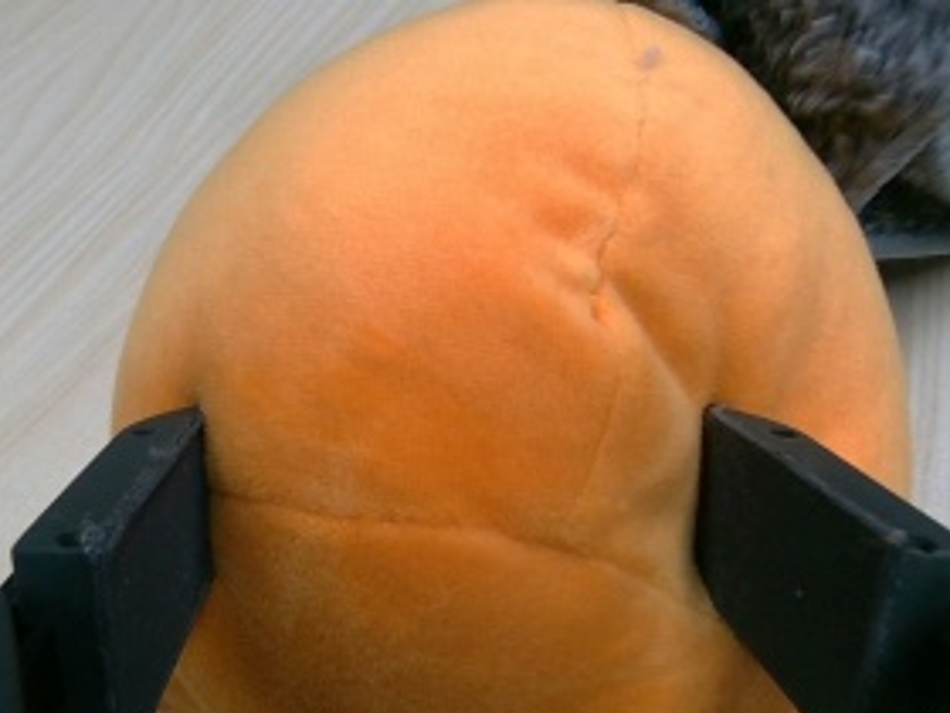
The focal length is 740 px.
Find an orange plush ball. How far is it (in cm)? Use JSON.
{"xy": [500, 422], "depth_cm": 8.0}
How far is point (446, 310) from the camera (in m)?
0.079
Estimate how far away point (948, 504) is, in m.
0.159
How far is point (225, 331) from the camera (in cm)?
8.7
